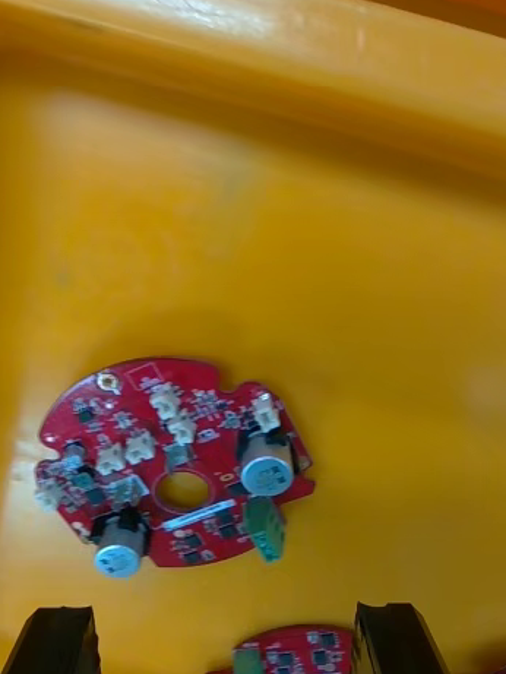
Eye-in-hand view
Question: Let me check the distance from the circuit board @ (174, 462) to the spot at (139, 225).
Answer: approximately 77 mm

Question: Is the spot at (214, 658) or the spot at (139, 225) the nearer one?
Answer: the spot at (139, 225)

Question: What is the distance between the camera and the spot at (22, 284)?
Answer: approximately 183 mm

Question: How far away from the viewer does the circuit board @ (174, 462) sit?
Answer: approximately 189 mm

Question: From this vantage point, how far off is the spot at (259, 174)?
Answer: approximately 170 mm

Question: Which object has the greater depth, the spot at (244, 101) or the spot at (106, 553)?
Answer: the spot at (106, 553)

Question: Tell me how far it is between the spot at (244, 101) and the spot at (106, 553).
Answer: approximately 149 mm

